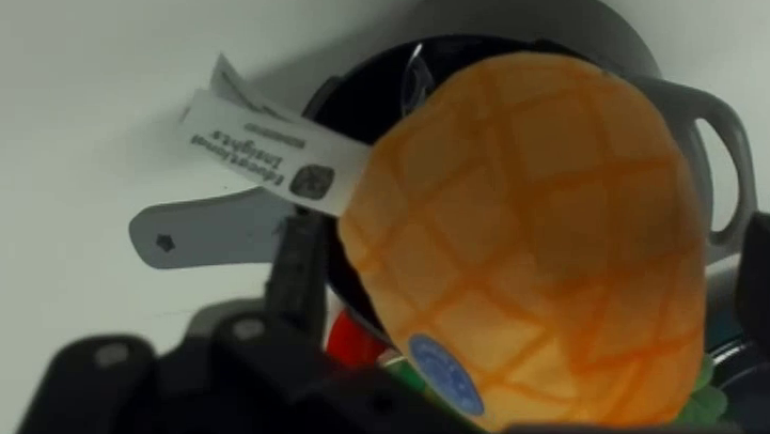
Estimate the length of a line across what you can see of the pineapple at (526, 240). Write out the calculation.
Actual span ~ 7.8 cm
Edges: (344, 247), (706, 234)
Span in the image = sqrt((706 - 344)**2 + (247 - 234)**2) = 362 px
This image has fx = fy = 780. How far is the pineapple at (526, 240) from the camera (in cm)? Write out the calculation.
Distance from the camera = focal length * actual span / span in the image = 780 * 7.8 / 362 = 16.8 cm
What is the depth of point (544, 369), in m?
0.152
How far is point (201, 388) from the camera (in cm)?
11.2
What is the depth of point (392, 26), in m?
0.296
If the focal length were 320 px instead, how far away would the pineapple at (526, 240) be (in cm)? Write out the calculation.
Distance from the camera = focal length * actual span / span in the image = 320 * 7.8 / 362 = 6.9 cm
